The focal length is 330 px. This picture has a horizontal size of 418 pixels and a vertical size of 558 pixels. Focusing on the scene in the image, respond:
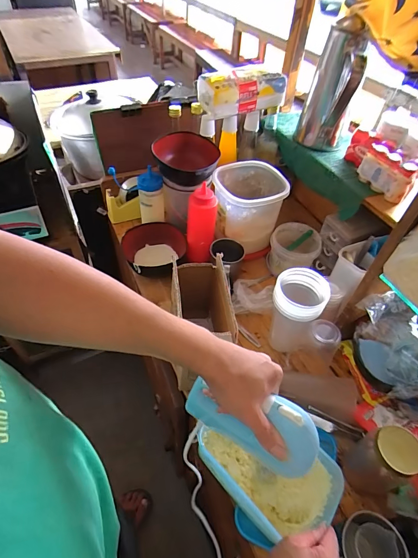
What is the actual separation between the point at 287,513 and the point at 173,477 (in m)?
0.885

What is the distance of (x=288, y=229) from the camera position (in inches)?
33.17

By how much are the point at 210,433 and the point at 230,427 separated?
0.516 feet

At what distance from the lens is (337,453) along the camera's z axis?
573 millimetres

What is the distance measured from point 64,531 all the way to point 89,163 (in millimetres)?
1137

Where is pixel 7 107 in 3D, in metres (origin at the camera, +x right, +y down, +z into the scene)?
(-0.672, -0.570, 1.088)

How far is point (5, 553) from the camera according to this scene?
0.683 ft

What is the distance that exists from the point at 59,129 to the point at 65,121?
43 millimetres

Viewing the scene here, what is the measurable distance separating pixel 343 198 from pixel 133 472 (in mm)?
1218

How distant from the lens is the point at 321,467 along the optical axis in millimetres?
505

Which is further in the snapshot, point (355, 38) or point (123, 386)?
point (123, 386)

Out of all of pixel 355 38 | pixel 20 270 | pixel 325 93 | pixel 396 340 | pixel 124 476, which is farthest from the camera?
pixel 124 476

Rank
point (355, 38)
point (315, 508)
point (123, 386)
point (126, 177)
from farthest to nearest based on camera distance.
point (123, 386) → point (126, 177) → point (355, 38) → point (315, 508)

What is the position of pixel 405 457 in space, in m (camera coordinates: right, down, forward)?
(0.267, 0.243, 0.444)

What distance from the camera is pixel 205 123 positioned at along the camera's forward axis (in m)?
0.811

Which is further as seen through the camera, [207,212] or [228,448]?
[207,212]

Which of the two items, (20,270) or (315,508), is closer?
(20,270)

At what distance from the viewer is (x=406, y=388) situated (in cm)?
51.0

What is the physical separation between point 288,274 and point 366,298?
0.446ft

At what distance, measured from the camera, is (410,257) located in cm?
43.1

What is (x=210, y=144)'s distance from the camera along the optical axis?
82.4 centimetres

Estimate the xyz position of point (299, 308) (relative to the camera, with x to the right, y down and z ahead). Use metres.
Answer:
(0.154, 0.051, 0.557)

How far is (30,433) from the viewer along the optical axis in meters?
0.262
